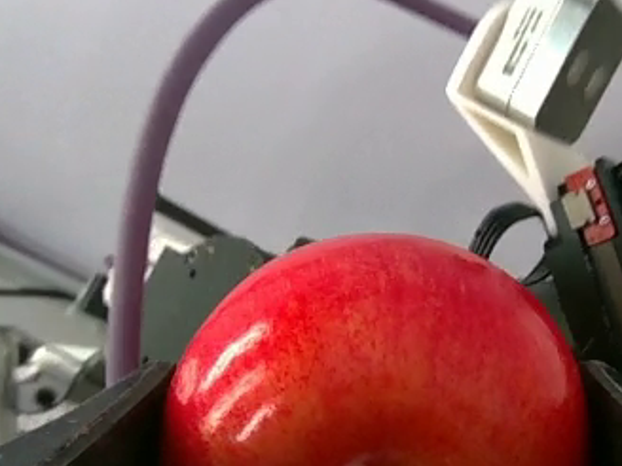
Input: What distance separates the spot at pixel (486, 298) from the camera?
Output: Maybe 120 millimeters.
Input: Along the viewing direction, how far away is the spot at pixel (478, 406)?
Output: Estimated at 109 millimeters.
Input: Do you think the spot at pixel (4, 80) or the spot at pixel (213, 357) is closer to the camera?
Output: The spot at pixel (213, 357) is nearer.
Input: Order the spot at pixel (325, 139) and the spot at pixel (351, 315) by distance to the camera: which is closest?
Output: The closer one is the spot at pixel (351, 315).
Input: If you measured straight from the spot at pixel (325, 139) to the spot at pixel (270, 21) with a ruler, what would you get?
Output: Close to 108 millimeters.
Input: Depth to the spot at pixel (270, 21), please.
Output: Looks like 610 millimeters.
